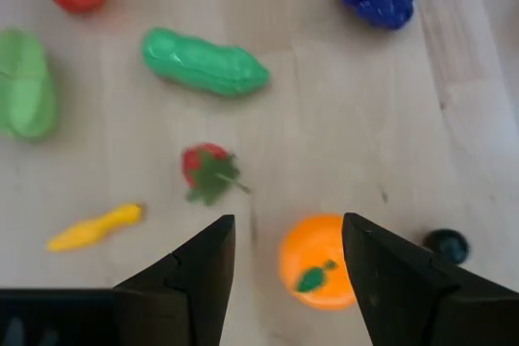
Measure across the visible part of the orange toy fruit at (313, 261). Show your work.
Actual size ≈ 4.7 cm
Edge pixels: (307, 218), (321, 308)
Apparent size = √((321 - 307)² + (308 - 218)²) = 91 px
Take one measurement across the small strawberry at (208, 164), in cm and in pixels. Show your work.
Actual size ≈ 3.6 cm
Edge pixels: (202, 143), (219, 197)
Apparent size = √((219 - 202)² + (197 - 143)²) = 57 px
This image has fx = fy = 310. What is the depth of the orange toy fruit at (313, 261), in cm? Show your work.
Depth = focal length · actual size / apparent size = 310 · 4.7 / 91 = 16.0 cm
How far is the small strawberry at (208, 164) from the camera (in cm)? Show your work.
Depth = focal length · actual size / apparent size = 310 · 3.6 / 57 = 19.6 cm
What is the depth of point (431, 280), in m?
0.062
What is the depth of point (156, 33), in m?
0.201
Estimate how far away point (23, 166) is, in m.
0.217
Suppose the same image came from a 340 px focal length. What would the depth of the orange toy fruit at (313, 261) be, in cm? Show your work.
Depth = focal length · actual size / apparent size = 340 · 4.7 / 91 = 17.6 cm
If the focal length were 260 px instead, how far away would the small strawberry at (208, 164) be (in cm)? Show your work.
Depth = focal length · actual size / apparent size = 260 · 3.6 / 57 = 16.4 cm
